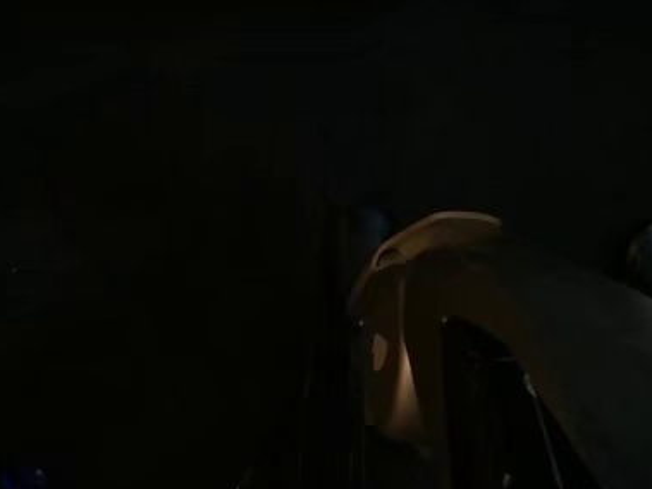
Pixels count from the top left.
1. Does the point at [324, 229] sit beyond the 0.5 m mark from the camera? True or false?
True
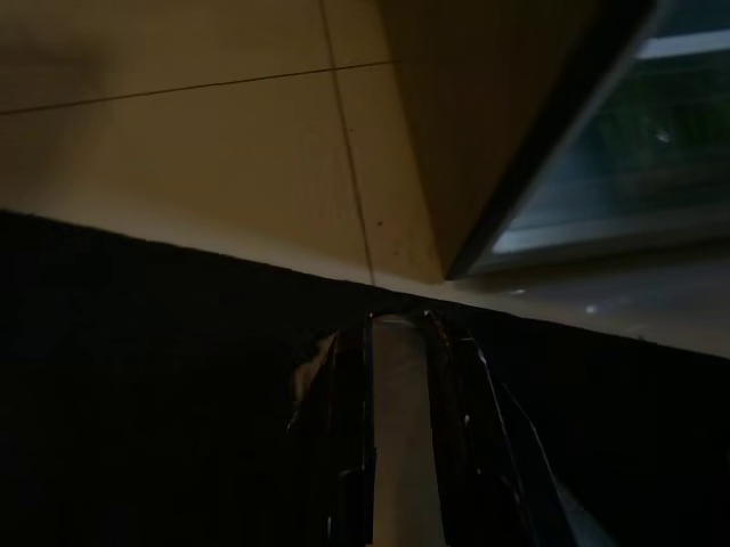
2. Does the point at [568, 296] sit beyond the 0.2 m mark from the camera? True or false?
True
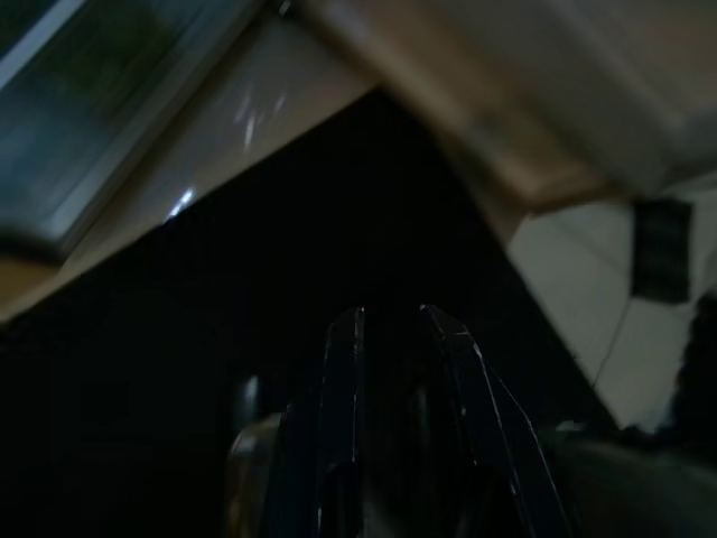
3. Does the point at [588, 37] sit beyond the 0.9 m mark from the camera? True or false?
False
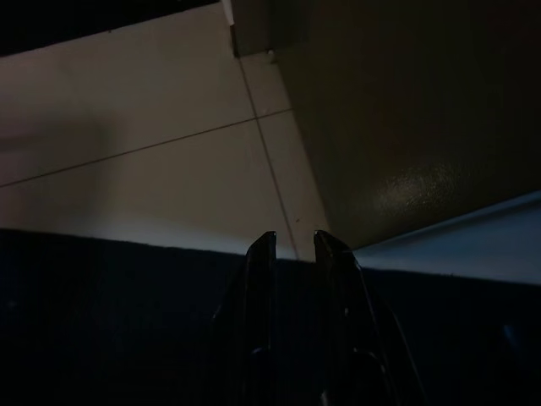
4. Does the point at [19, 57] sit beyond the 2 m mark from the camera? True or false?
False
